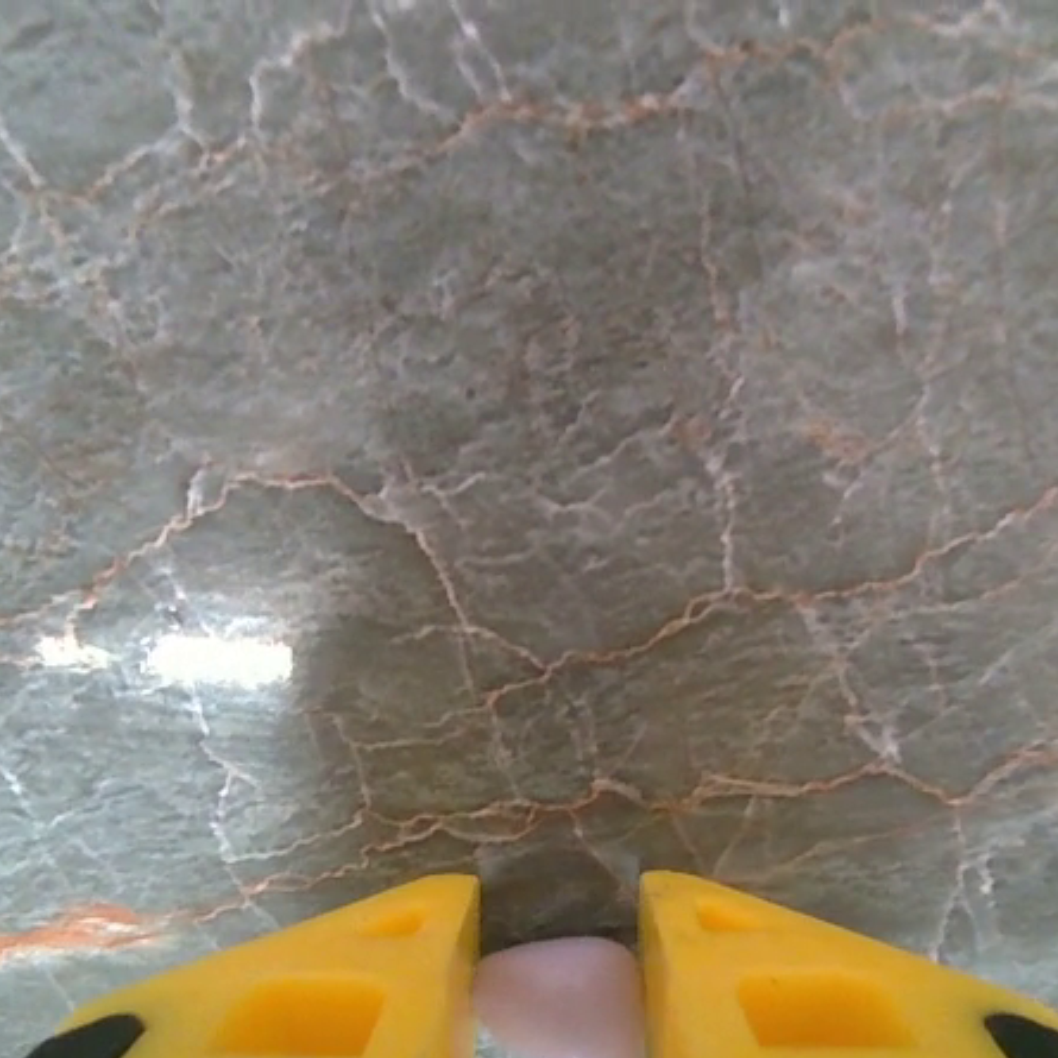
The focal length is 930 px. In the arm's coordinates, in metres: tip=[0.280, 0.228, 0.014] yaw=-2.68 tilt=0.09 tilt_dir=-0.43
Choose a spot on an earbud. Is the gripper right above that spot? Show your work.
Earbud: pixel (557, 999)
Going straight down, the gripper lands at: (562, 912)
Error right in the picture ≈ -0.001 m
Error up in the picture ≈ -0.004 m
Picture right, in the arm's axes = (cos(yaw), sin(yaw)) = (cos(-2.68), sin(-2.68)) = (-0.895, -0.445)
Picture up, in the arm's axes = (-sin(yaw), cos(yaw)) = (0.445, -0.895)
Move = error right × picture right + error up × picture up = -0.001 × (-0.895, -0.445) + (-0.004) × (0.445, -0.895) = (-0.001, 0.004) m
New position = tip + move = (0.280, 0.228) + (-0.001, 0.004) = (0.279, 0.232) m
Distance to move = √((-0.001)² + 0.004²) = 0.004 m
Lined up (within 0.02 m)? 0.004 < 0.02, so yes
